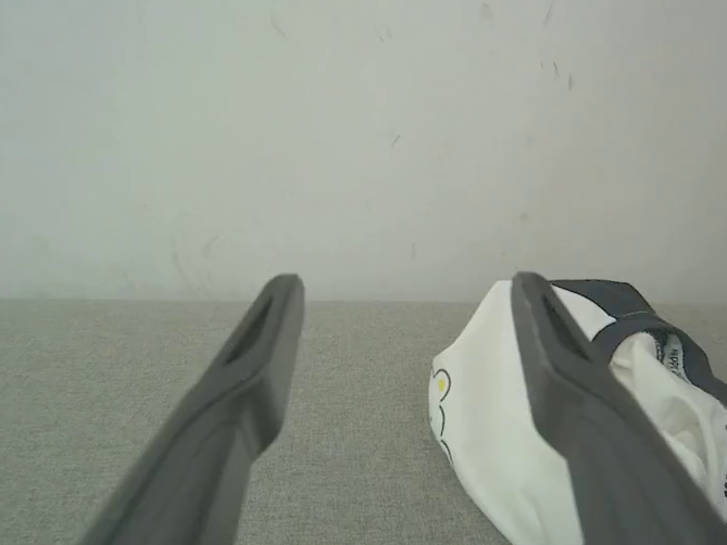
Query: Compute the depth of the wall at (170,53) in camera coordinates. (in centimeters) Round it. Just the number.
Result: 52
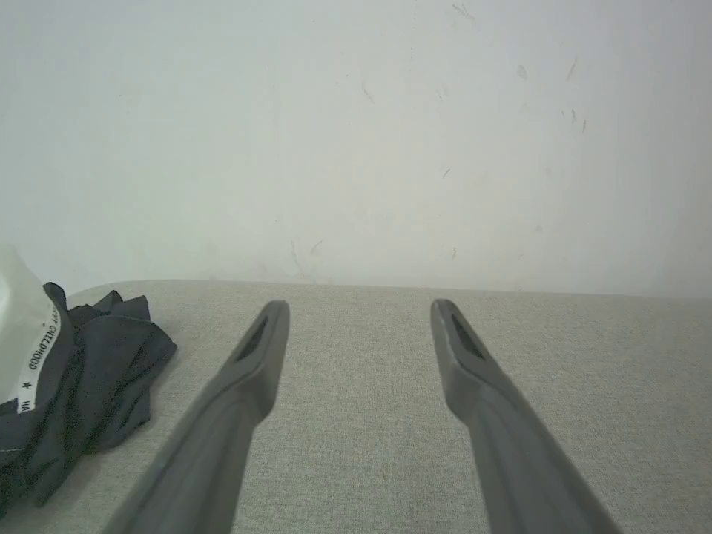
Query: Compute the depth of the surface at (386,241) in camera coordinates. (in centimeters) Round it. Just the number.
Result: 59
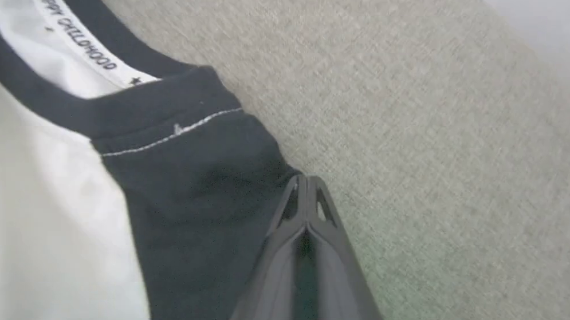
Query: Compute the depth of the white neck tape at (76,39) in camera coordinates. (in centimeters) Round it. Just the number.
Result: 12
